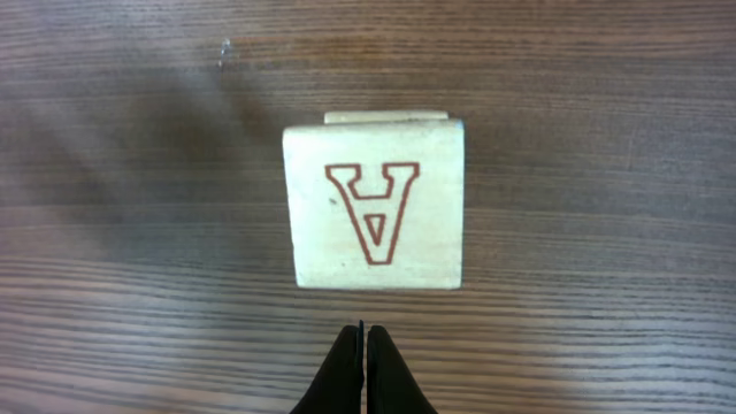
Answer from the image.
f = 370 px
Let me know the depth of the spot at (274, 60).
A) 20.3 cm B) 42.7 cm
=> A) 20.3 cm
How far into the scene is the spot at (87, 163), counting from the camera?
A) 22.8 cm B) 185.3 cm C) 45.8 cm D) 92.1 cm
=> A) 22.8 cm
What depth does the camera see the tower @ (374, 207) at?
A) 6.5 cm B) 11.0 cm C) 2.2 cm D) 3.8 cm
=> A) 6.5 cm
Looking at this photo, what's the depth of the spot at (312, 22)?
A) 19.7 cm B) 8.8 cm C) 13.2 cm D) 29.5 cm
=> A) 19.7 cm
